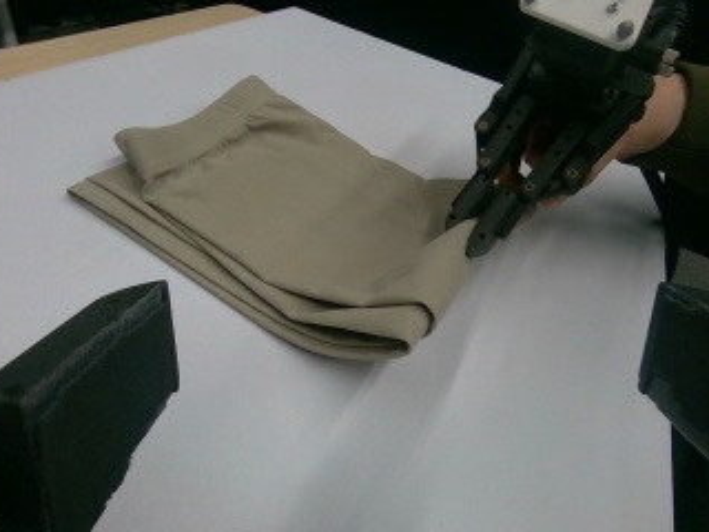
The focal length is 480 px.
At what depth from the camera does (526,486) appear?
0.684 feet

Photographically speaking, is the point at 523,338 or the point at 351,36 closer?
the point at 523,338

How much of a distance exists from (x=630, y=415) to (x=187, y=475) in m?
0.218

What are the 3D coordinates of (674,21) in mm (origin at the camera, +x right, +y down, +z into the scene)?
(151, -115, 221)

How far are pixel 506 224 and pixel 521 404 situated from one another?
3.75 inches

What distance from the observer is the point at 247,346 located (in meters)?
0.236

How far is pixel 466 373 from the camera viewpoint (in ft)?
0.815

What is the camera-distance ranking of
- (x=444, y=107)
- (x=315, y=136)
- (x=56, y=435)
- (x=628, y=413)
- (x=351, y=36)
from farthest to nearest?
(x=351, y=36) → (x=444, y=107) → (x=315, y=136) → (x=628, y=413) → (x=56, y=435)

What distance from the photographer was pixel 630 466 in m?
0.225

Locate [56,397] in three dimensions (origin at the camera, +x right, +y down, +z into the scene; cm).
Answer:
(-3.4, 1.5, 5.6)

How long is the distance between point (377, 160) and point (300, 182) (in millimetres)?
68

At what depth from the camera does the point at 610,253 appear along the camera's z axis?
35.3 cm

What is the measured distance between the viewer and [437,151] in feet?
1.373

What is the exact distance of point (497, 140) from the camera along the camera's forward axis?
0.879 feet

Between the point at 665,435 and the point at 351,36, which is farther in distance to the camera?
the point at 351,36

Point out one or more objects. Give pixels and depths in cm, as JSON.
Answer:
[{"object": "cloth", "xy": [273, 233], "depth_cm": 28.8}]

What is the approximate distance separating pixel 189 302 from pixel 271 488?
0.344 ft

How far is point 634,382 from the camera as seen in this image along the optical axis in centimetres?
26.4
